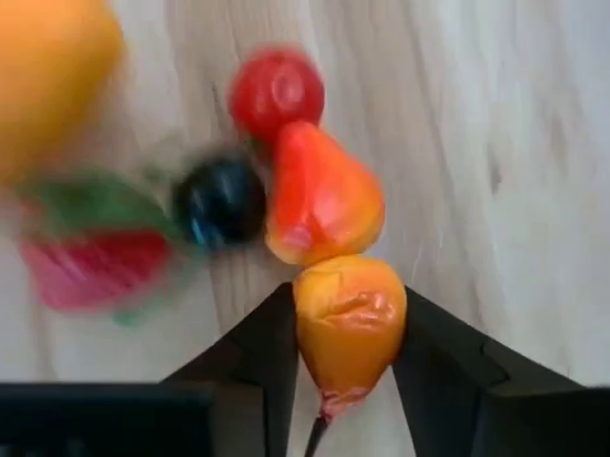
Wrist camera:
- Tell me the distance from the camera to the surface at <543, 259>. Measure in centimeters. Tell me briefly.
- The scene depth at the surface at <543, 259> is 13.4 cm.
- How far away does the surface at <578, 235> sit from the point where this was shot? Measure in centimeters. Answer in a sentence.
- From the look of it, the surface at <578, 235> is 13.7 cm from the camera.
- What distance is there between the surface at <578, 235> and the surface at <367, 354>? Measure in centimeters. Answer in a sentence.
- The distance separating the surface at <578, 235> and the surface at <367, 354> is roughly 9.8 cm.
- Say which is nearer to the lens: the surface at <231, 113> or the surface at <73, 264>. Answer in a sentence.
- In the comparison between the surface at <231, 113> and the surface at <73, 264>, the closer to the camera is the surface at <73, 264>.
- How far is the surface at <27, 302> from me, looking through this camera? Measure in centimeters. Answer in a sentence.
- In camera coordinates, the surface at <27, 302> has a depth of 10.9 cm.
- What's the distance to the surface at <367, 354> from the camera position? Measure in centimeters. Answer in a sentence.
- Measured from the camera, the surface at <367, 354> is 8.3 cm away.
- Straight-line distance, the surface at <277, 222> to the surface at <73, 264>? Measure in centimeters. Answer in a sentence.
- The surface at <277, 222> and the surface at <73, 264> are 4.5 cm apart.
